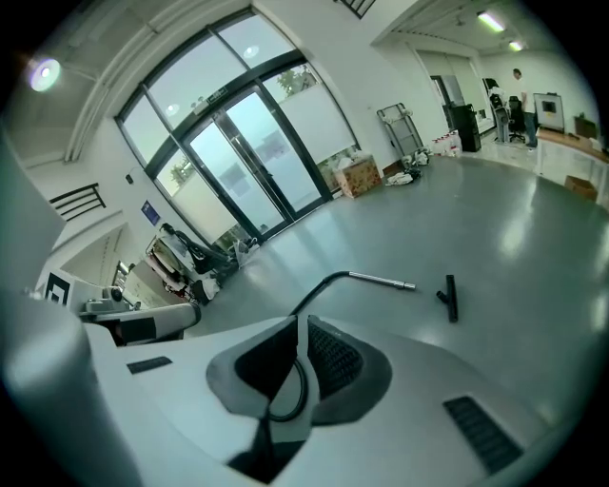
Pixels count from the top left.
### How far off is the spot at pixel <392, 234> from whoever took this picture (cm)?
119.1 centimeters

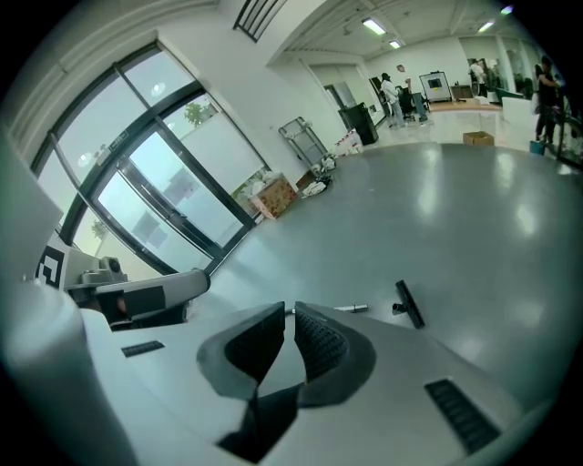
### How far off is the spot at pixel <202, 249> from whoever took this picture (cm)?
202.5 centimeters

